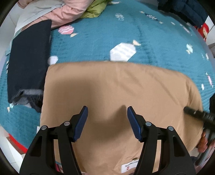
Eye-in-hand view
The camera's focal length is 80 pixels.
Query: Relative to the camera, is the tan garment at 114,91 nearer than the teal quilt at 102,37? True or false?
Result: True.
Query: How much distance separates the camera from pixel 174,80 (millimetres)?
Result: Approx. 161 mm.
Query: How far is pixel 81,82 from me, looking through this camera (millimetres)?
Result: Approx. 154 mm.
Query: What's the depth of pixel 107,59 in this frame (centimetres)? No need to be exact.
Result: Approx. 23 cm.
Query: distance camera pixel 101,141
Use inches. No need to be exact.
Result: Approx. 5 in.
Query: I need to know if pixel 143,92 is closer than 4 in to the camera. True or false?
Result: False.
